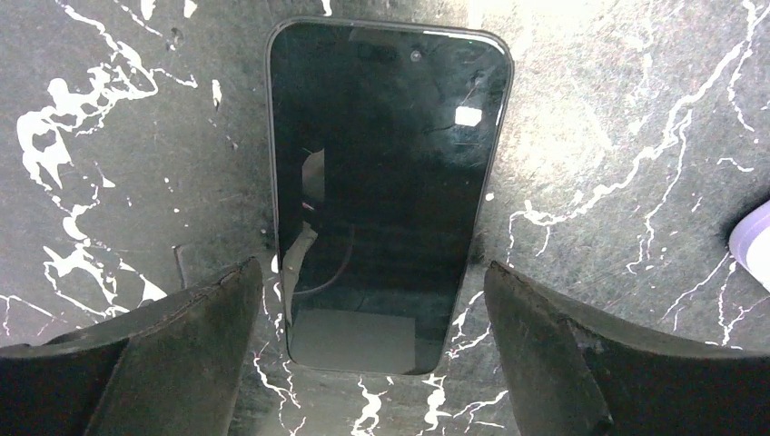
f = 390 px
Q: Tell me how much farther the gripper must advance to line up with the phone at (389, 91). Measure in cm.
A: approximately 2.1 cm
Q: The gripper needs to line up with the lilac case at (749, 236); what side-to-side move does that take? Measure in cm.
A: right 13.6 cm
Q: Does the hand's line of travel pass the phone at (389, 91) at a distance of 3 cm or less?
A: no
